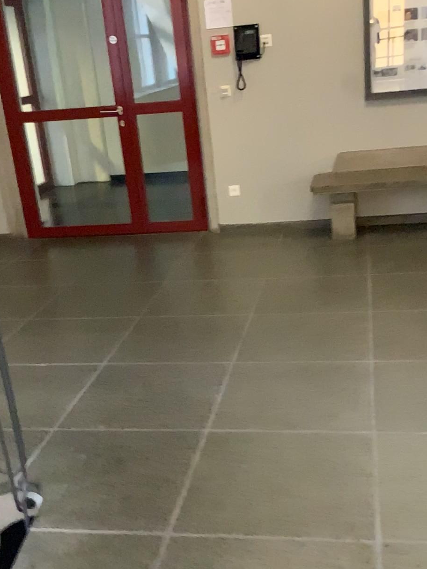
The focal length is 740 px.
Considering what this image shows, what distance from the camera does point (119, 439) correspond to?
122 inches

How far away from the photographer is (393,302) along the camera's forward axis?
13.8 ft

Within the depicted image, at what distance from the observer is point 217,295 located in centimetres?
466

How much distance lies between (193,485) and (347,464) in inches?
22.8

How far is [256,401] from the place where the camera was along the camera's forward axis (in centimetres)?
331

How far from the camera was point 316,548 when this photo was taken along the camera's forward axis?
2.32 metres

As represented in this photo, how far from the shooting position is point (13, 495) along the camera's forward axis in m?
2.36

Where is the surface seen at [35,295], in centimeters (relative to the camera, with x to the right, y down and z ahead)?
(-119, 8, 499)

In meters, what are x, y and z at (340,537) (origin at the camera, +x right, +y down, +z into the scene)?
(0.41, 0.81, 2.36)

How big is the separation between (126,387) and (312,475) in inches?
46.1

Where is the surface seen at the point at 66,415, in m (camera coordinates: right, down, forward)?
(-0.66, 0.59, 3.35)

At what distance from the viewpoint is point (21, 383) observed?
3703mm

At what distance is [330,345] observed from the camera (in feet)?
12.4

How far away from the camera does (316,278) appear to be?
476 cm
